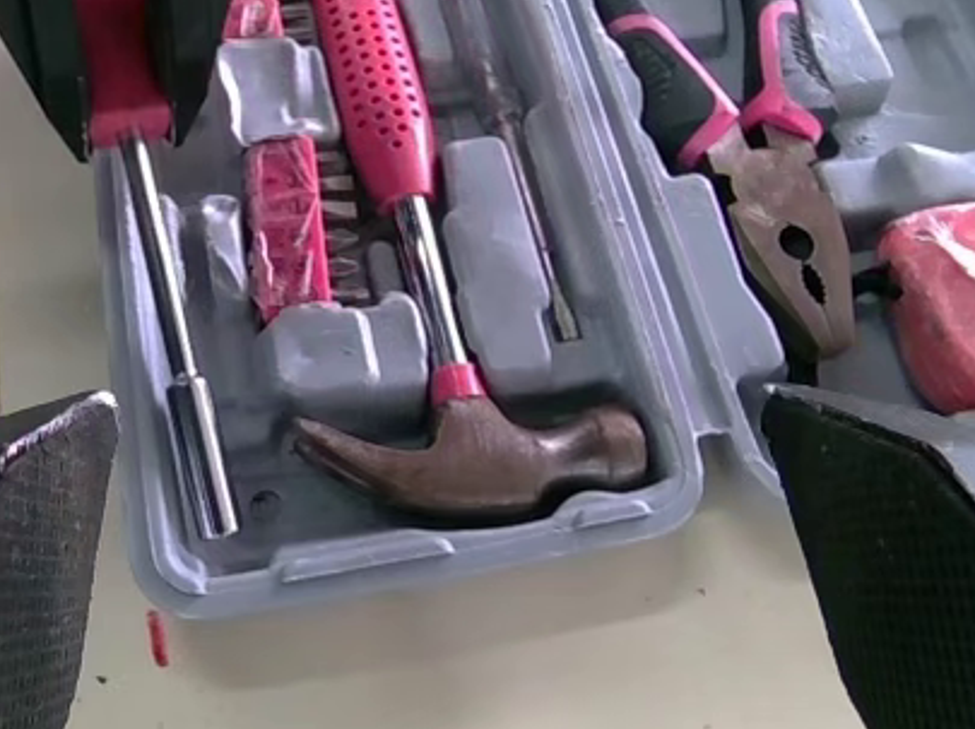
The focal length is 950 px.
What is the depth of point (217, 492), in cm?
19.8
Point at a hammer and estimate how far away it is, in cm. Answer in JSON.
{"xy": [487, 467], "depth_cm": 19.8}
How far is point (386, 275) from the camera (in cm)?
22.3
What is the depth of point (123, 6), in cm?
20.2
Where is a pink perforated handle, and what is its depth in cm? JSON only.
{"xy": [381, 95], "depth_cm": 23.4}
